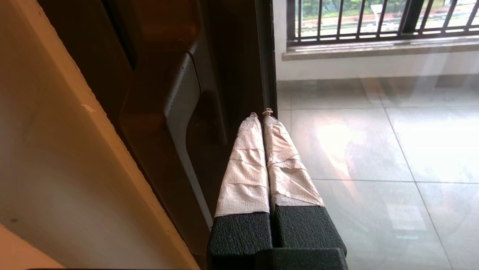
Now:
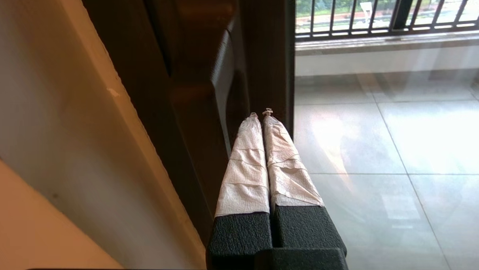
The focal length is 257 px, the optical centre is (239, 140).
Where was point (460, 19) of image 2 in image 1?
[472, 22]
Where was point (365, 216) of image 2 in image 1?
[370, 224]
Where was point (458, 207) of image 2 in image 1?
[467, 218]
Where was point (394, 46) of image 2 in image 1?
[402, 50]
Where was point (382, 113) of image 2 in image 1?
[390, 119]
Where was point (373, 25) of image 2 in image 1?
[382, 29]
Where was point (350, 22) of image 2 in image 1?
[358, 25]
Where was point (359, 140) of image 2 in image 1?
[365, 146]
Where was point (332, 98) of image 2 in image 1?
[339, 103]
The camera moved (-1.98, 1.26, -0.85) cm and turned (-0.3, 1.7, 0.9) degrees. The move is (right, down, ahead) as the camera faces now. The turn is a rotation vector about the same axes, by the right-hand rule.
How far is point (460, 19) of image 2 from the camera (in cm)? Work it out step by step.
Same point in image 1: (472, 22)
Lens distortion: small
With the camera's turn undone = (472, 22) rotated by (0.3, -1.7, -0.9) degrees = (457, 20)
Shift in x = 457 - 460 = -3 px, too small to triangulate
Estimated depth ≈ 141.7 cm
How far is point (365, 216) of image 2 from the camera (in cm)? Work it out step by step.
Same point in image 1: (370, 224)
Lens distortion: small
With the camera's turn undone = (370, 224) rotated by (0.3, -1.7, -0.9) degrees = (362, 219)
Shift in x = 362 - 365 = -3 px, too small to triangulate
Estimated depth ≈ 111.0 cm
